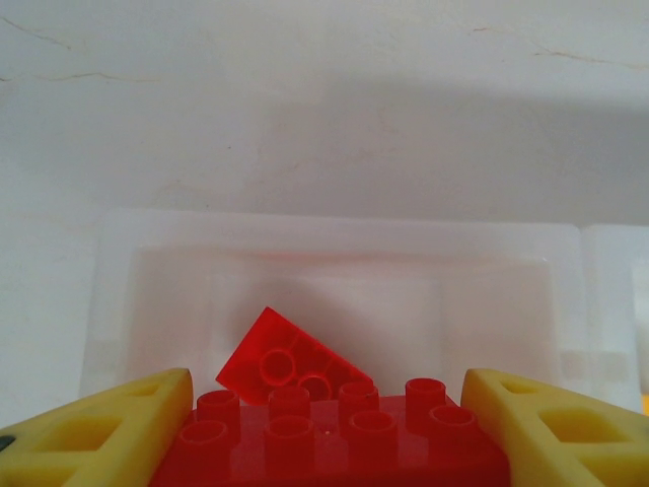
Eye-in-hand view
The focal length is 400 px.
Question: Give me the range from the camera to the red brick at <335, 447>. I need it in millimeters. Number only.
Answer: 75

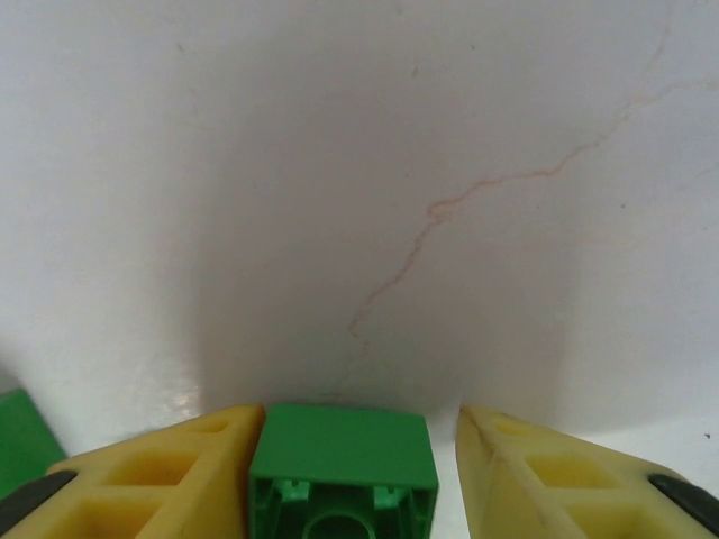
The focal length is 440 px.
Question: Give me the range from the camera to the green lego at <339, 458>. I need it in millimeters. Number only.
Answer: 76

